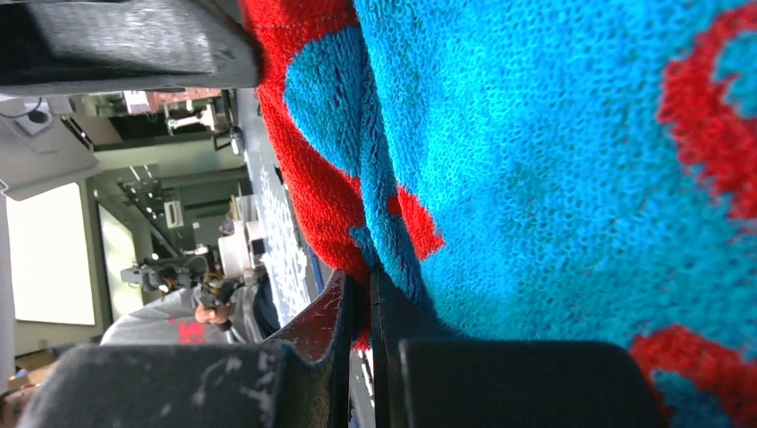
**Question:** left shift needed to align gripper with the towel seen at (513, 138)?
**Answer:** No.

